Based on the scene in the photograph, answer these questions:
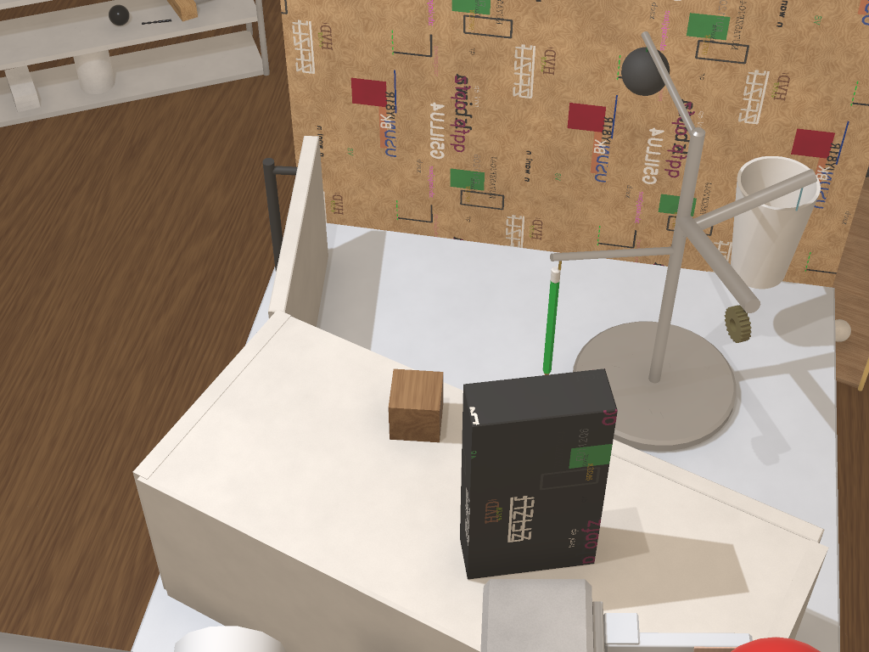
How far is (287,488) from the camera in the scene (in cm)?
101.5

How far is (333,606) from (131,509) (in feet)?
4.273

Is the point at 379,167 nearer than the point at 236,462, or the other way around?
the point at 236,462

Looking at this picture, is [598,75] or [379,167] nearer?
[598,75]

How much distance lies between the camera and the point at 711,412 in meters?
1.251

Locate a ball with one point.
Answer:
(642, 72)

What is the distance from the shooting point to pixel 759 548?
97.9cm

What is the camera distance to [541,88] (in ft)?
4.405

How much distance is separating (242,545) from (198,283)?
5.299 ft

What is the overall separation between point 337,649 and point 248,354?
9.53 inches

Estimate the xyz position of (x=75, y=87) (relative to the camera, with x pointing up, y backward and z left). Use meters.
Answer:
(0.508, -2.952, 0.767)

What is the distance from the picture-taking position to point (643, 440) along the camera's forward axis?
4.036 ft

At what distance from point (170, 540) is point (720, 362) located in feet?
1.768

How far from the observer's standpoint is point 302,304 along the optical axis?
1.236 metres

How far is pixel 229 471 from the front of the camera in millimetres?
1025

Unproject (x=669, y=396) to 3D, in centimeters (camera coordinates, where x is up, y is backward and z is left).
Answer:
(-6.5, -126.3, -21.5)

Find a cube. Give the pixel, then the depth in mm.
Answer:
(416, 405), 1019 mm

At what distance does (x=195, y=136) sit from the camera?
2.862 metres

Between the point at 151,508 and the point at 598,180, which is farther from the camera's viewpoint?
the point at 598,180
